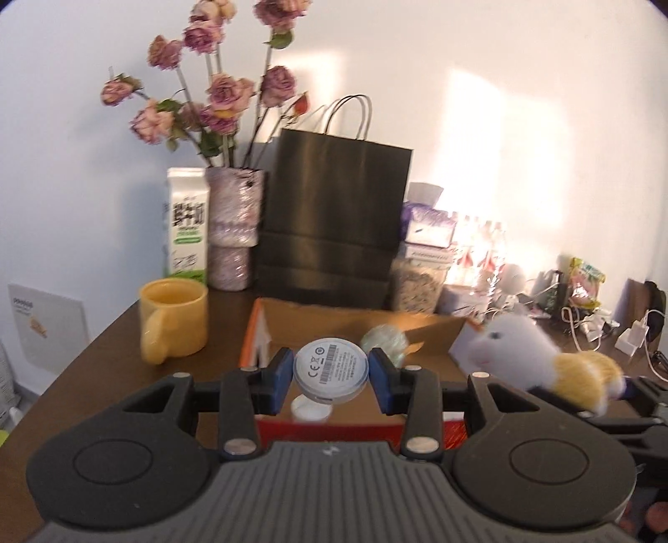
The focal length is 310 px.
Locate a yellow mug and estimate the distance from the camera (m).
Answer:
(173,320), 0.342 m

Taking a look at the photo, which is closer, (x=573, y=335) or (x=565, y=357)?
(x=565, y=357)

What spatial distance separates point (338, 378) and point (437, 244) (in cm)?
50.6

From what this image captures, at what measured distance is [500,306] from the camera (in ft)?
2.39

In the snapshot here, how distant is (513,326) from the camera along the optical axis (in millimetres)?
195

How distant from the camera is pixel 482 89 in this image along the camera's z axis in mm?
602

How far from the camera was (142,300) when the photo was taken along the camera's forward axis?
34.0 cm

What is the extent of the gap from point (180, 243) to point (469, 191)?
0.64 metres

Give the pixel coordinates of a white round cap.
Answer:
(310,408)

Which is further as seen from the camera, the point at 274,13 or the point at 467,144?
the point at 467,144

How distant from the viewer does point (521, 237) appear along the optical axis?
72.8cm

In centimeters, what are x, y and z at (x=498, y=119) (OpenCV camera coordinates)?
(41.7, -40.1, 62.8)

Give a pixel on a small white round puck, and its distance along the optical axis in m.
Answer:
(330, 368), 0.130 m

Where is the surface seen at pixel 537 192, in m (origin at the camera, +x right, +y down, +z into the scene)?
(0.561, -0.236, 0.692)

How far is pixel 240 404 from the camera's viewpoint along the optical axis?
77 mm

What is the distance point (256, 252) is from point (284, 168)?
0.568ft

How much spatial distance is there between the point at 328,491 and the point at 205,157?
0.58m

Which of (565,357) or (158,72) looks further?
(158,72)

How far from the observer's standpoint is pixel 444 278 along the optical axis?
24.35 inches

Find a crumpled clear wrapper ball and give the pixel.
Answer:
(384, 341)

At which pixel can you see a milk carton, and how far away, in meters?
[187, 222], 0.498 meters

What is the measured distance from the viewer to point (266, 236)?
57.7cm

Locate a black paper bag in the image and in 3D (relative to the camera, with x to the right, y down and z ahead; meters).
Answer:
(334, 226), at (0.005, -0.099, 0.581)
